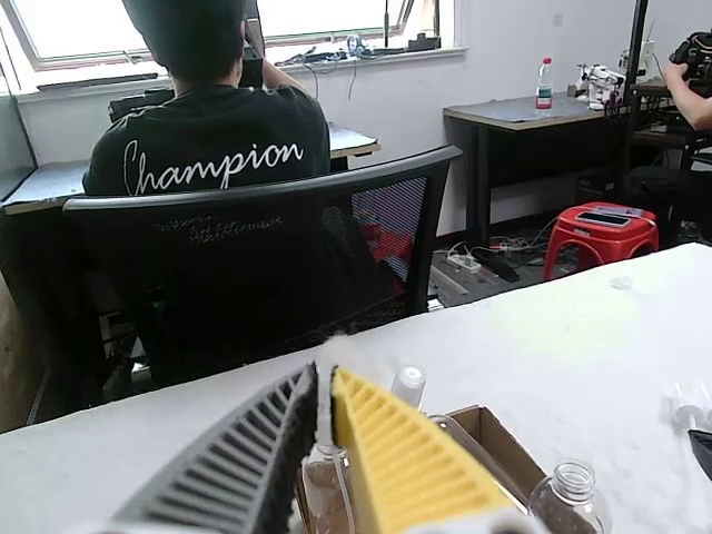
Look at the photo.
### distance camera the spot at column 348, row 289
Use centimetres. Answer in JSON.
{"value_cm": 73.8}

### The spot at column 91, row 62 vs the spot at column 18, row 453, which is nearer the lens? Answer in JSON.
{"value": "spot at column 18, row 453"}

### Along the viewing direction, how far away is the spot at column 127, row 49 (centimetres)? Answer in JSON.
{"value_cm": 202.0}

### Tell me the distance from the viewpoint to the spot at column 172, row 348. Use centimetres. Answer in JSON.
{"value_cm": 71.9}

### Is the spot at column 323, row 325 or the spot at column 435, row 384 the nearer one? Answer in JSON.
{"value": "spot at column 435, row 384"}

